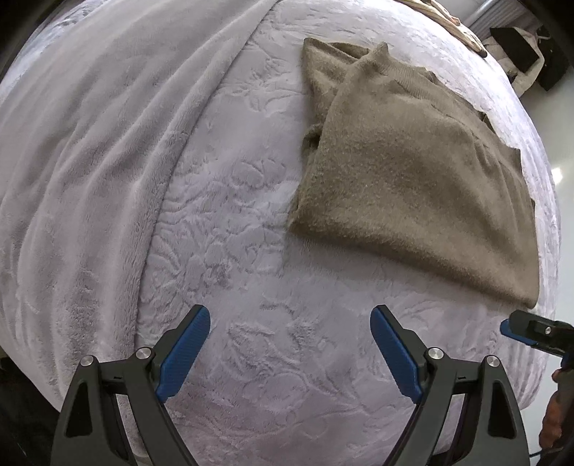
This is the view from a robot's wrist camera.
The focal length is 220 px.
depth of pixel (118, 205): 14.1 cm
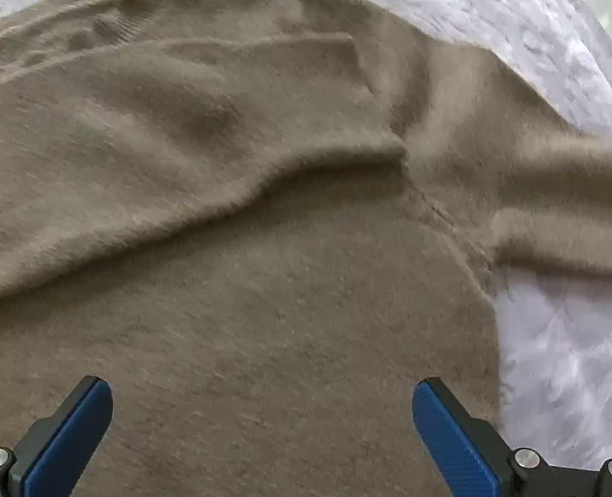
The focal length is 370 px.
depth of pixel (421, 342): 16.3 cm
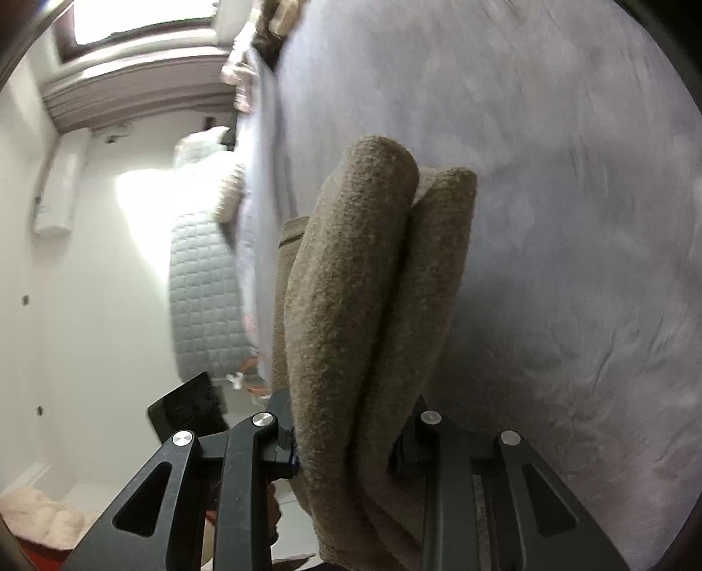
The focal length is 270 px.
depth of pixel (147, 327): 136.6 cm
